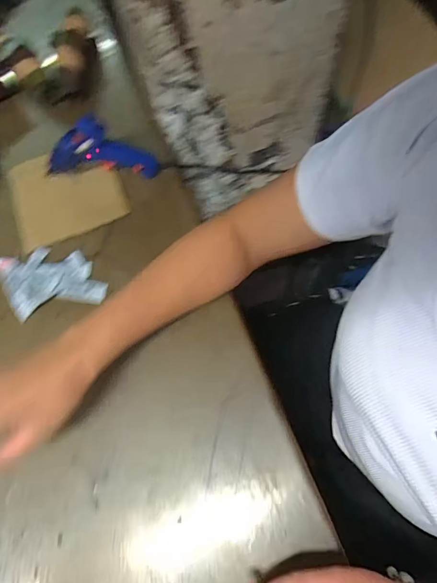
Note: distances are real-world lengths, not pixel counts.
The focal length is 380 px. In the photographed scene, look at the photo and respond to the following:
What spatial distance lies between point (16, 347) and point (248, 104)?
0.39 meters

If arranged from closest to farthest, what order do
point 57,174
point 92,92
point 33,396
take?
point 33,396
point 57,174
point 92,92

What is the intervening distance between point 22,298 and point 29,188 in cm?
15.8

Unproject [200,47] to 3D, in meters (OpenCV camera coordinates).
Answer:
(-0.017, -0.232, 0.359)

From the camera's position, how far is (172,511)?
0.36 m

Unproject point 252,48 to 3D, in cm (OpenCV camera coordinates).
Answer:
(3.3, -24.0, 37.4)

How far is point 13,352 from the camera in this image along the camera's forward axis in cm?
43.1

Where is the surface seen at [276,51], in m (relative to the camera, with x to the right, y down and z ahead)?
(0.060, -0.246, 0.387)

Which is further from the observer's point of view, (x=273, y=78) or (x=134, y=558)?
(x=273, y=78)

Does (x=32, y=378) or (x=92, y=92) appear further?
(x=92, y=92)

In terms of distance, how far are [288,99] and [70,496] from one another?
0.49 metres

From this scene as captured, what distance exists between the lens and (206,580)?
33.5 cm

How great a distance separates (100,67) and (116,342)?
1.385ft

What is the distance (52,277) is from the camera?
0.45m

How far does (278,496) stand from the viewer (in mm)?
359

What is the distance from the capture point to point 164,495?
366 millimetres

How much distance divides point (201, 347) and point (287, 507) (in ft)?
0.57

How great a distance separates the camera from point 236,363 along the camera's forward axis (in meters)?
0.41

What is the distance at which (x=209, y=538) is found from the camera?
34.9 centimetres

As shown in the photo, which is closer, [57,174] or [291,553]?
[291,553]

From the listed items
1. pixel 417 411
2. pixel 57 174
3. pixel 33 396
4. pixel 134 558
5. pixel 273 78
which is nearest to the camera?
pixel 417 411

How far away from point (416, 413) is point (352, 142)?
189 mm

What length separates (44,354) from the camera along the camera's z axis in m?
0.32
